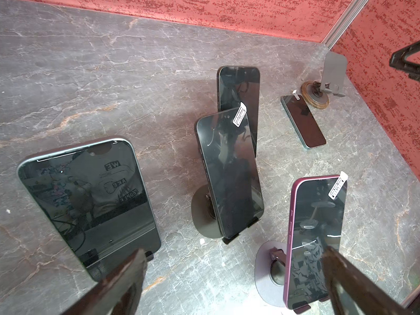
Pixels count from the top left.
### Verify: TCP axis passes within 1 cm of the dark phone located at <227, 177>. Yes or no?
no

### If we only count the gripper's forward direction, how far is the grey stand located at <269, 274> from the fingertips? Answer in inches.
That'd be 4.2 in.

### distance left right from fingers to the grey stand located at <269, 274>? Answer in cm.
It's 5.7 cm right.

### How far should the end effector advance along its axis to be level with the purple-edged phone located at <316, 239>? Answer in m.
About 0.076 m, forward only.

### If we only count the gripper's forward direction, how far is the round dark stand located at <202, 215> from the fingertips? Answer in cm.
Estimated 14.9 cm.

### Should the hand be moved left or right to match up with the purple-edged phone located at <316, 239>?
Looks like right.

